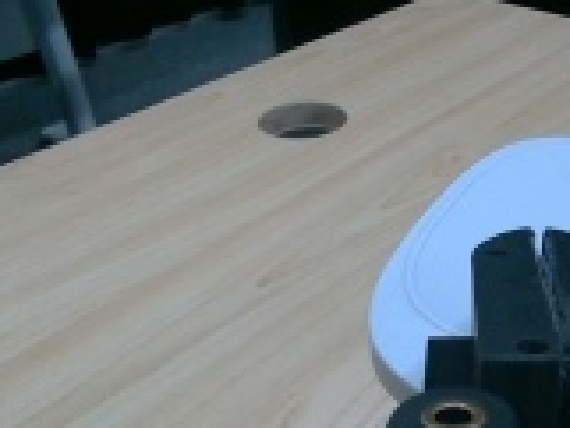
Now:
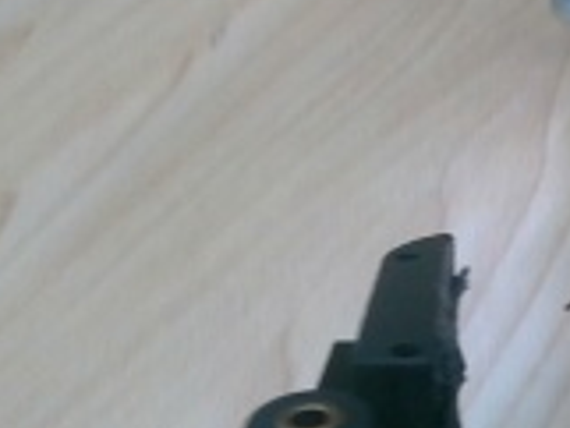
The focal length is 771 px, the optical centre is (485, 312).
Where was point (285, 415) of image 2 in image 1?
on the gripper
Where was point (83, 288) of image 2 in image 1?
out of view
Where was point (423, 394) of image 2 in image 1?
on the gripper
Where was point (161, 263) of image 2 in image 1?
out of view
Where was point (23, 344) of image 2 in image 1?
out of view
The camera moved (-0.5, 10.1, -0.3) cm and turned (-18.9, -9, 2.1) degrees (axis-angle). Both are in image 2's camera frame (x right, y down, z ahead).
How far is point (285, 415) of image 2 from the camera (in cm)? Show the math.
Same point in image 1: it moves with the camera, so can't triangulate
Estimated depth ≈ 7.6 cm
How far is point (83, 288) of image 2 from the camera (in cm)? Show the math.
Same point in image 1: out of view, so can't triangulate
Estimated depth ≈ 18.6 cm
